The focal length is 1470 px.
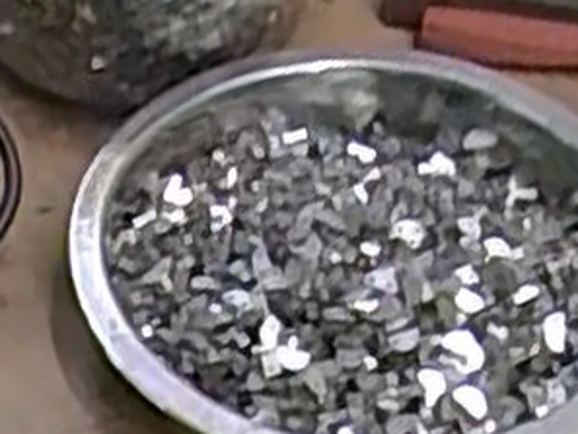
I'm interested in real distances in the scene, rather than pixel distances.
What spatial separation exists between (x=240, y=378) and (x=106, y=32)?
9.6 centimetres

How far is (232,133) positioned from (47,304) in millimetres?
64

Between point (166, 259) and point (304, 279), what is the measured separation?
32mm

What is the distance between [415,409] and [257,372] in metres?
0.031

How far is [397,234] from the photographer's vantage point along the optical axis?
12.12 inches

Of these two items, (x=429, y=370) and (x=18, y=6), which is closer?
(x=429, y=370)

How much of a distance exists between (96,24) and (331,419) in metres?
0.111

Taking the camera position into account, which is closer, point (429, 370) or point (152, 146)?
point (429, 370)

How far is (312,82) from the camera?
14.40 inches

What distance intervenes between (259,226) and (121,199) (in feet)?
0.124

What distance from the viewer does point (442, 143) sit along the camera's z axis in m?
0.364

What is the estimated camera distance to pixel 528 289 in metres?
0.317

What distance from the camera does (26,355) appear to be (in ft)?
1.062

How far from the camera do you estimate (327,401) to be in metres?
0.292

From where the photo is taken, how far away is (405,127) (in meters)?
0.365

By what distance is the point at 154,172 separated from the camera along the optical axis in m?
0.346

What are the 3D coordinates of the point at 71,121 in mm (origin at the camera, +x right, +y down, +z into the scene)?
(-56, -24, 375)

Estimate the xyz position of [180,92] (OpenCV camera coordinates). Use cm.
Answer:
(-2.6, -2.9, 34.7)

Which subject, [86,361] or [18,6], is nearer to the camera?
[86,361]

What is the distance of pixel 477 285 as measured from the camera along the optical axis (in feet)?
1.011

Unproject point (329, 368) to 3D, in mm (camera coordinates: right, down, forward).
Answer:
(8, 30, 294)
